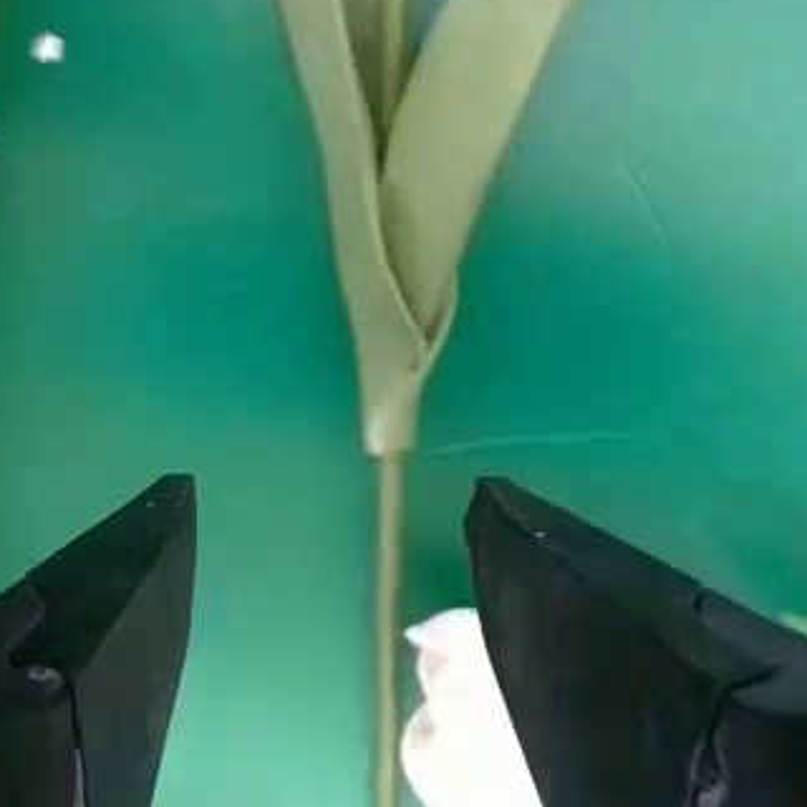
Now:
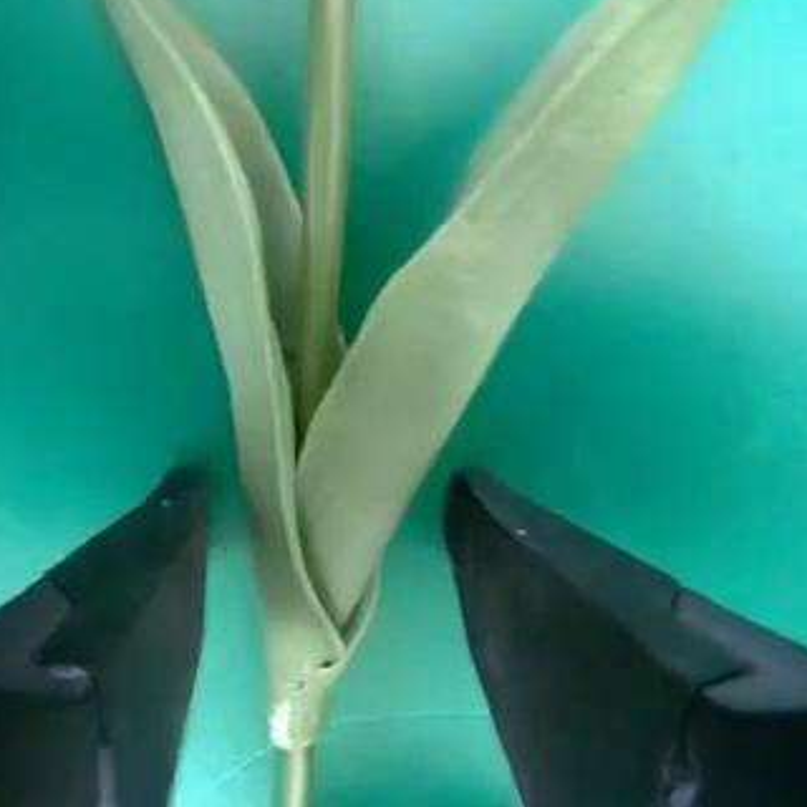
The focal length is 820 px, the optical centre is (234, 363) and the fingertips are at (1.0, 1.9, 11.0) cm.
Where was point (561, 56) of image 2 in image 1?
out of view
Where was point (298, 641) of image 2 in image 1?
[388, 351]
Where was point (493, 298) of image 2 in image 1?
[532, 7]
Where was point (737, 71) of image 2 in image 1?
out of view
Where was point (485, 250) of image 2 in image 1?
out of view
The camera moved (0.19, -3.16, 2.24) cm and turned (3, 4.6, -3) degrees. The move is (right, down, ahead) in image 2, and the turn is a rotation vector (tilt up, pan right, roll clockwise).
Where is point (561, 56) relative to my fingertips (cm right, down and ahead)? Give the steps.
Same point in image 1: out of view, so can't triangulate
Depth ~ 9.1 cm
Right of the camera = (x - centre x) * depth / focal length = (561 - 234) * 9.1 / 820 = 3.6 cm
Down from the camera = (y - centre y) * depth / focal length = (56 - 363) * 9.1 / 820 = -3.4 cm
From the fingertips = (right, down, depth) - fingertips = (3.6, -3.4, 9.1) - (1.0, 1.9, 11.0) = (2.6, -5.3, -1.9) cm
Between the fingers? no
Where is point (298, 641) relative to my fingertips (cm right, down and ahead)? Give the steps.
Same point in image 1: (388, 351)
Lens distortion: small
Corrected for the turn = (388, 351) rotated by (-3, -4.6, 3) degrees = (320, 400)
Disparity in y = 400 - 641 = -241 px
Pixels from centre = 400 - 363 = 37 px
Depth = (focal length * move down - pixels from centre * move ahead) / disparity = (820 * (-3.16) - 37 * 2.24) / (-241) = (-2591.2 - 82.88) / (-241) = -2674.08 / (-241) = 11.1 cm
Right of the camera = (x - centre x) * depth / focal length = (298 - 234) * 11.1 / 820 = 0.9 cm
Down from the camera = (y - centre y) * depth / focal length = (641 - 363) * 11.1 / 820 = 3.8 cm
From the fingertips = (right, down, depth) - fingertips = (0.9, 3.8, 11.1) - (1.0, 1.9, 11.0) = (-0.1, 1.9, 0.1) cm
Between the fingers? no
